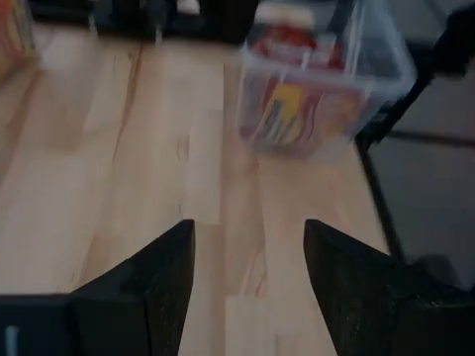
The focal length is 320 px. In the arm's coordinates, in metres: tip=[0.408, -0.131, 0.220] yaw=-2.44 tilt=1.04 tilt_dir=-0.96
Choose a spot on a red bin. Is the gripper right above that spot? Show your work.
Red bin: pixel (317, 83)
Spot straight below the gripper: below the image
Offset right in the image: about 0.096 m
Offset up in the image: about 0.229 m
Image right, in the arm's axes = (cos(yaw), sin(yaw)) = (cos(-2.44), sin(-2.44)) = (-0.764, -0.645)
Image up, in the arm's axes = (-sin(yaw), cos(yaw)) = (0.645, -0.764)
Move = offset right * image right + offset up * image up = 0.096 * (-0.764, -0.645) + 0.229 * (0.645, -0.764) = (0.074, -0.237) m
Goal = tip + move = (0.408, -0.131) + (0.074, -0.237) = (0.482, -0.368) m
Distance to move = sqrt(0.074^2 + (-0.237)^2) = 0.248 m
Lined up (within 0.02 m)? 0.248 >= 0.02, so no
